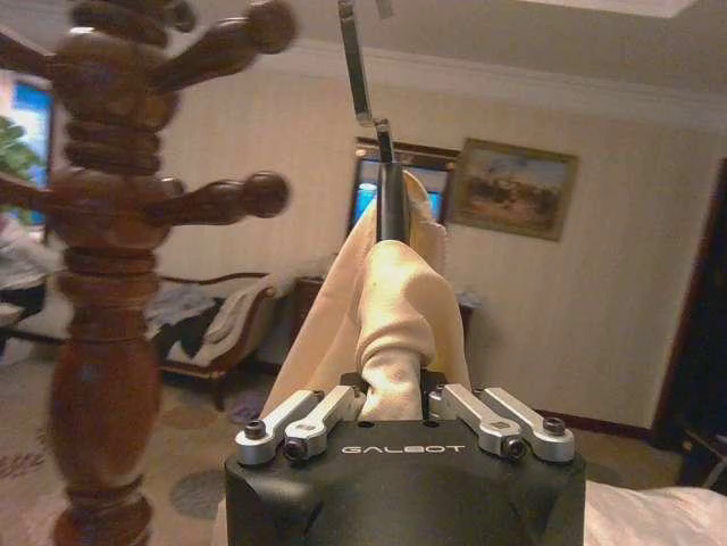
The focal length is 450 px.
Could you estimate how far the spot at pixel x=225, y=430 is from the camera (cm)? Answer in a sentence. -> In camera coordinates, the spot at pixel x=225, y=430 has a depth of 265.8 cm.
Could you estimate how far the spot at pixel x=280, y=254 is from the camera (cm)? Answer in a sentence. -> In camera coordinates, the spot at pixel x=280, y=254 has a depth of 348.4 cm.
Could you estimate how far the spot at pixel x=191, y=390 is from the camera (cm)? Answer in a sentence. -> In camera coordinates, the spot at pixel x=191, y=390 has a depth of 307.9 cm.
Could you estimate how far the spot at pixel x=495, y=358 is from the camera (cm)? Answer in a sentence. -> In camera coordinates, the spot at pixel x=495, y=358 has a depth of 347.3 cm.
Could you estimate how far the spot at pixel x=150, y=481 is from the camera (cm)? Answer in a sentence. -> In camera coordinates, the spot at pixel x=150, y=481 has a depth of 206.4 cm.
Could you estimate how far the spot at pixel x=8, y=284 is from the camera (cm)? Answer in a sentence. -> In camera coordinates, the spot at pixel x=8, y=284 has a depth of 276.5 cm.
